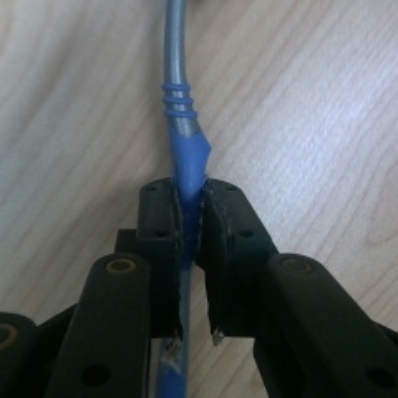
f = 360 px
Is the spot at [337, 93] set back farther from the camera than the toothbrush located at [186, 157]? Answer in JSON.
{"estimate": true}
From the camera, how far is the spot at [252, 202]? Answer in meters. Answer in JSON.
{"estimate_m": 0.115}
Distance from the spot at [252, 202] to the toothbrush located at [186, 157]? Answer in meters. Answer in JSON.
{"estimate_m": 0.034}
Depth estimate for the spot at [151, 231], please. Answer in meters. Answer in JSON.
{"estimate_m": 0.077}
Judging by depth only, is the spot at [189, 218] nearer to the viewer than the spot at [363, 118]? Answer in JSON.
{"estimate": true}
